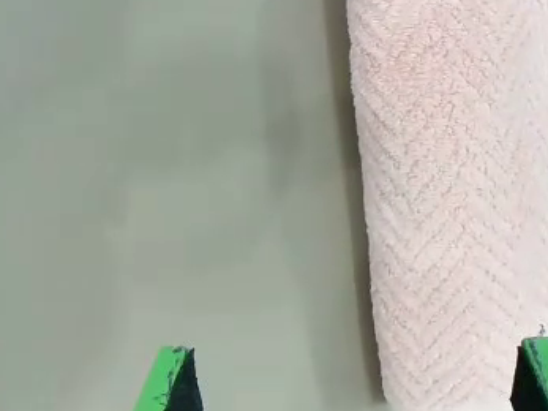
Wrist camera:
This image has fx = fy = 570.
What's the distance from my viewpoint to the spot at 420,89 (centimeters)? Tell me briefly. Maybe 22.9 centimeters.
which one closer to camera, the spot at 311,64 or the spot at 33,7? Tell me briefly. The spot at 33,7, I think.
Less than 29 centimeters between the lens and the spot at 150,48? yes
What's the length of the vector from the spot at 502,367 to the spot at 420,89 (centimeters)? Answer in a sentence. It's about 14.3 centimeters.
